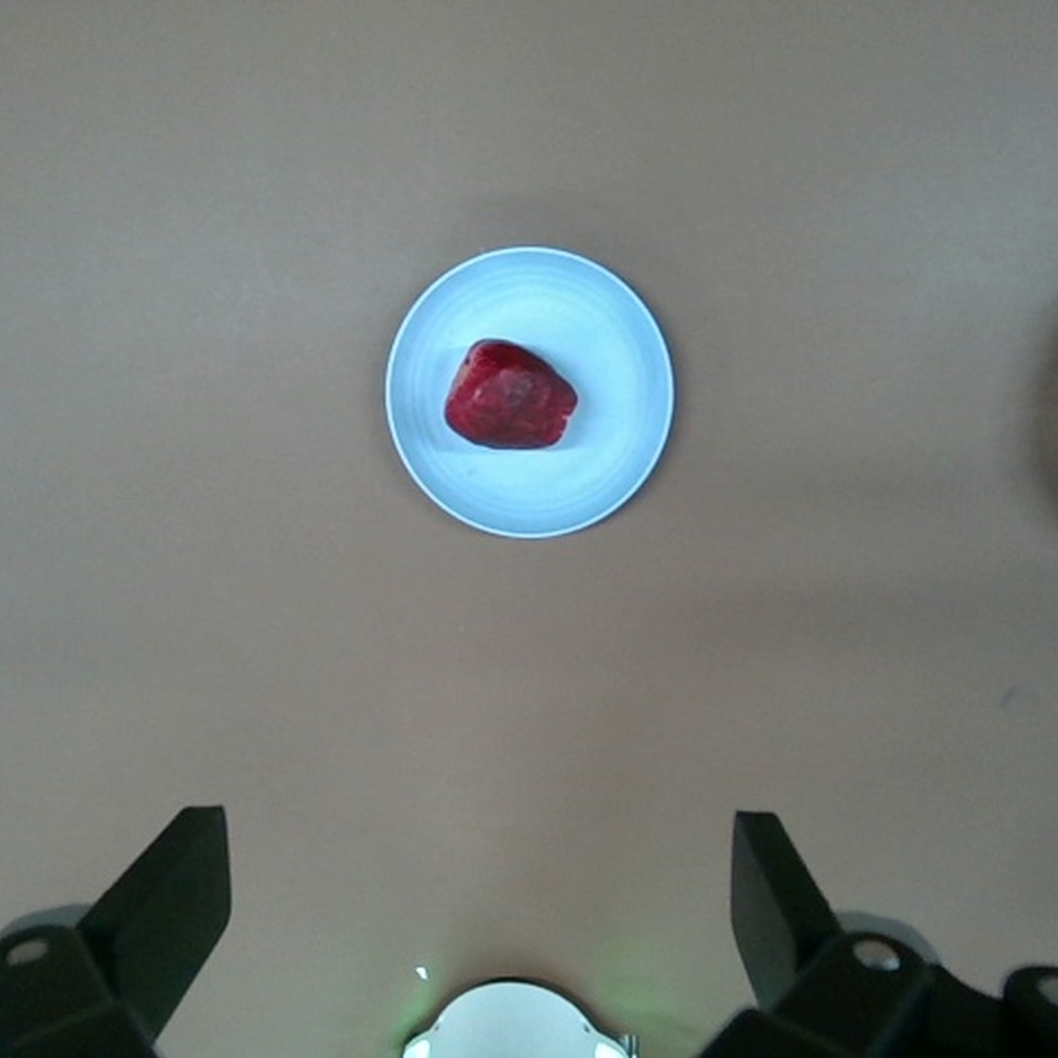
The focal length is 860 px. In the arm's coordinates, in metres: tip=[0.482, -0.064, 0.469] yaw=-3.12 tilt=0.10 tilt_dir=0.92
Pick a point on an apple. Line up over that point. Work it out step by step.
Apple: pixel (510, 395)
Spot straight below the gripper: (559, 520)
Offset right in the picture ≈ -0.028 m
Offset up in the picture ≈ 0.089 m
Picture right, in the arm's axes = (cos(yaw), sin(yaw)) = (cos(-3.12), sin(-3.12)) = (-1.000, -0.022)
Picture up, in the arm's axes = (-sin(yaw), cos(yaw)) = (0.022, -1.000)
Move = offset right × picture right + offset up × picture up = -0.028 × (-1.000, -0.022) + 0.089 × (0.022, -1.000) = (0.030, -0.088) m
New position = tip + move = (0.482, -0.064) + (0.030, -0.088) = (0.512, -0.152) m
Length of the move = √(0.030² + (-0.088)²) = 0.093 m
Already lined up (within 0.02 m)? 0.093 ≥ 0.02, so no
